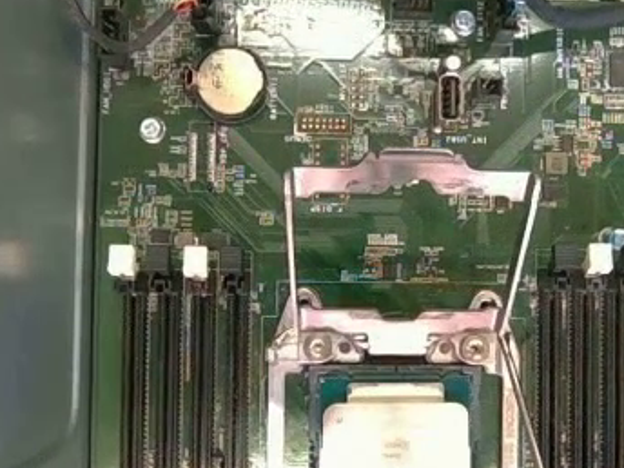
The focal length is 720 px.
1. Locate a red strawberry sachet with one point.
not in frame
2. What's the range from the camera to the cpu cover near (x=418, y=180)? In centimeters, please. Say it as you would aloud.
twenty-one centimetres
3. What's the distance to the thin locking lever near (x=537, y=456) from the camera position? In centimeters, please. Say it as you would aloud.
twenty-one centimetres
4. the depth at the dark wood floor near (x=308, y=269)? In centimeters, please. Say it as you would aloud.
no dark wood floor in view
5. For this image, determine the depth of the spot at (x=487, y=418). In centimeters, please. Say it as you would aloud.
twenty-one centimetres
